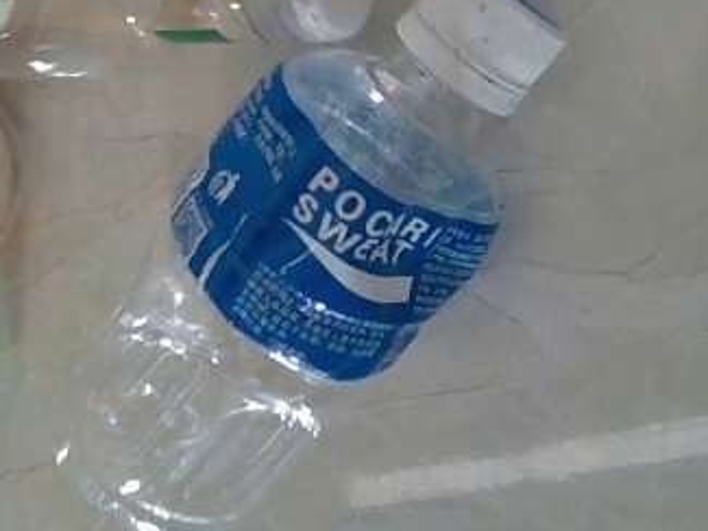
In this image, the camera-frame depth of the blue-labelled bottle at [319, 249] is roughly seventeen centimetres.
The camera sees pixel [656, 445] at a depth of twenty-one centimetres.
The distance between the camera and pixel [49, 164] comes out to twenty-eight centimetres.
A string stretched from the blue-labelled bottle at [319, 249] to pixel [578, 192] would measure seven centimetres.
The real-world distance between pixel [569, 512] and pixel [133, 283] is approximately fourteen centimetres.
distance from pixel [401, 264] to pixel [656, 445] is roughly eight centimetres
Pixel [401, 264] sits eighteen centimetres from the camera.
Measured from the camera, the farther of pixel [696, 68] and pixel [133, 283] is pixel [133, 283].
